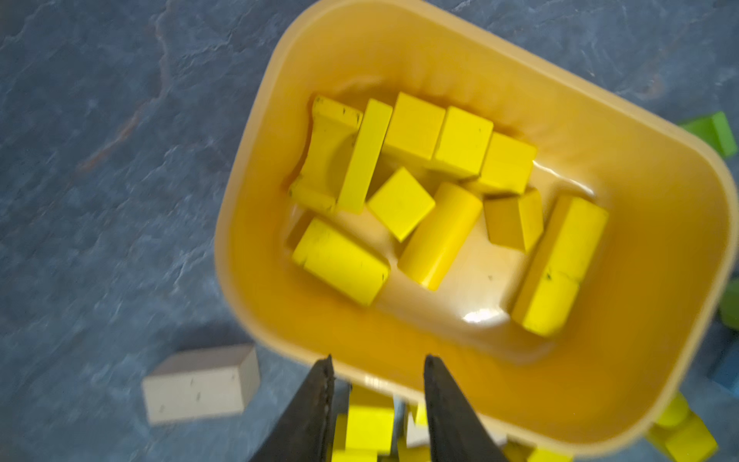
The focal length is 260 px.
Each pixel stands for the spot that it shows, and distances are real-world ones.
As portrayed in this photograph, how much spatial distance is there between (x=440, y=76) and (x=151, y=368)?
0.270m

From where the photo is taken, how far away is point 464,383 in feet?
0.502

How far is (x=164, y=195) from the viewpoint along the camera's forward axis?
0.180 metres

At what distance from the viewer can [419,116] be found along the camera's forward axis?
0.151 metres

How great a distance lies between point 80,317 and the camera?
18.5 centimetres

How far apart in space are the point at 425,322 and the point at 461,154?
0.368 feet

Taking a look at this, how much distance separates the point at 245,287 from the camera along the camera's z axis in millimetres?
129

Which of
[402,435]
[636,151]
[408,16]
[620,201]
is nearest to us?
[408,16]

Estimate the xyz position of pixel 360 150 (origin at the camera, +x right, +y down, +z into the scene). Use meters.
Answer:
(-0.007, -0.042, 0.150)

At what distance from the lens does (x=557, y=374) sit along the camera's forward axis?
0.176 metres

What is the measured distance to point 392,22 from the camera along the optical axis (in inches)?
4.71

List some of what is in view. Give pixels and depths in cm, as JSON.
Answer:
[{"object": "yellow-orange tub", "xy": [255, 160], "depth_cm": 12.3}]

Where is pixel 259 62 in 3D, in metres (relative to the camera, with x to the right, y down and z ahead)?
(-0.077, -0.105, 0.176)

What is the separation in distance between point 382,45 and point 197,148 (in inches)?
5.43

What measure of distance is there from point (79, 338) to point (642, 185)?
387 mm

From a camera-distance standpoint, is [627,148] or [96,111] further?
[96,111]

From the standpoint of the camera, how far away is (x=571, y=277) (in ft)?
0.582

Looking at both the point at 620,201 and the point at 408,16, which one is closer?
the point at 408,16
